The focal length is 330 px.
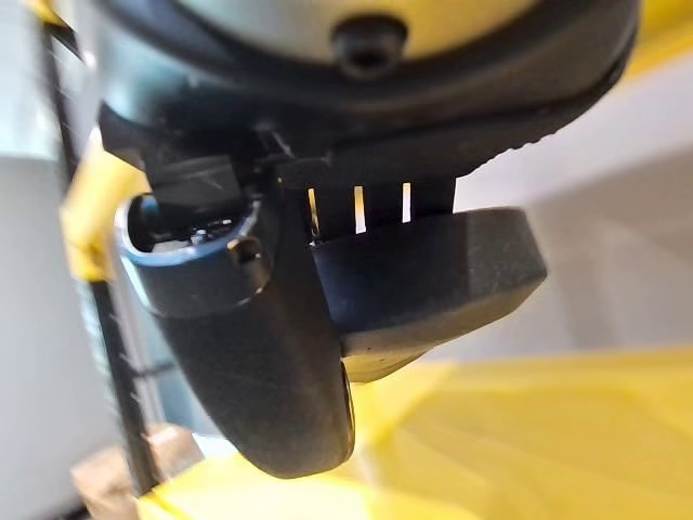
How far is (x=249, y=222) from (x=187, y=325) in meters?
0.024

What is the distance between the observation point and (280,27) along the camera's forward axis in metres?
0.044

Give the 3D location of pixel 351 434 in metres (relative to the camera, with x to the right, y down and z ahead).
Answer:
(0.002, 0.049, 0.098)

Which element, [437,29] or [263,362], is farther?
[263,362]

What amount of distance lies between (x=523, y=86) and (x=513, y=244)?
0.051 metres

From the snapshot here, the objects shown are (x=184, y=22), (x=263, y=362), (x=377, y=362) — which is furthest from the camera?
(x=377, y=362)

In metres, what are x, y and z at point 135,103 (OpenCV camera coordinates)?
(-0.034, -0.027, 0.053)

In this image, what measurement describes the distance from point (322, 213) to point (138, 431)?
0.635 m

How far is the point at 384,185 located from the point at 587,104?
0.058m

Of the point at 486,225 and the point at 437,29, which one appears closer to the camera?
the point at 437,29

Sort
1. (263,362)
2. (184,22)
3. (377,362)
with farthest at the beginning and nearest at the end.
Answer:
(377,362), (263,362), (184,22)

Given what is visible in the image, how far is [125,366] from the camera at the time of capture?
0.581 metres

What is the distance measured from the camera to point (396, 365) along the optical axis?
0.445ft

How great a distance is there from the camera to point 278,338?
0.073m

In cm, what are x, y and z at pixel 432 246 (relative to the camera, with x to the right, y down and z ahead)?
(2.4, -0.7, 9.2)

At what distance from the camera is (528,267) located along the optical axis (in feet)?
0.310

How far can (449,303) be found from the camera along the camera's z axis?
8.6 centimetres

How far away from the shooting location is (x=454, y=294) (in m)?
0.087

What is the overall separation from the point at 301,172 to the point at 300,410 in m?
0.058

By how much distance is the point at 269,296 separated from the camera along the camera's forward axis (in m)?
0.067

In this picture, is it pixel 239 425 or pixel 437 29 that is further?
pixel 239 425

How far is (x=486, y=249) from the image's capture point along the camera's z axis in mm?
92
